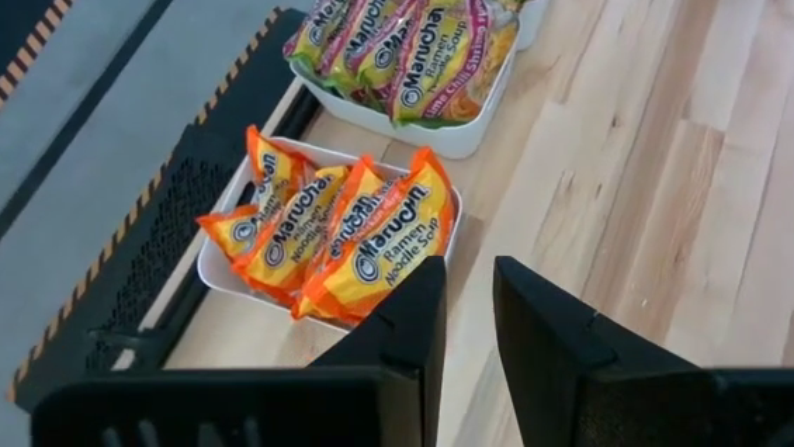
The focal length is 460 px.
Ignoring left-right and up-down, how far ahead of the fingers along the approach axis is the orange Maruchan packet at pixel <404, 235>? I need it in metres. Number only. 0.207
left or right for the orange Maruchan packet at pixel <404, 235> left
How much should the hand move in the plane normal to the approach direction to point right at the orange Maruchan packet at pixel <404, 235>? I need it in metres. left by 0.027 / down by 0.083
